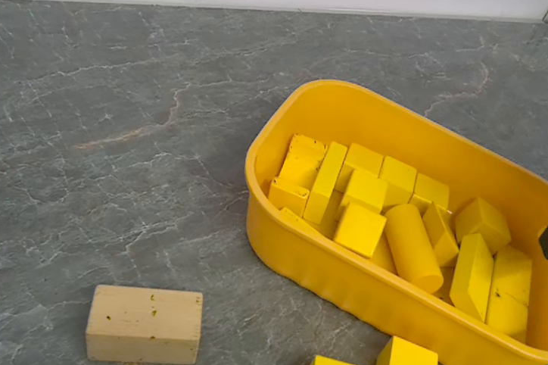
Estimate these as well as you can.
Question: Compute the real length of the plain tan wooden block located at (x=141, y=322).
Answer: 6 cm.

